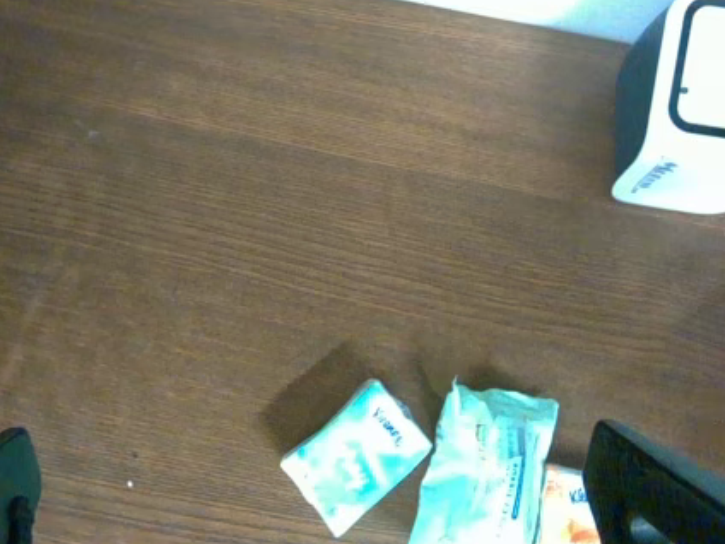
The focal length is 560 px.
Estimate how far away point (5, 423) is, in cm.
34.2
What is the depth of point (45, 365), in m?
0.354
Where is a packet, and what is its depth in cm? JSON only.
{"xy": [354, 461], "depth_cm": 31.6}
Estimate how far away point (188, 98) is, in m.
0.417
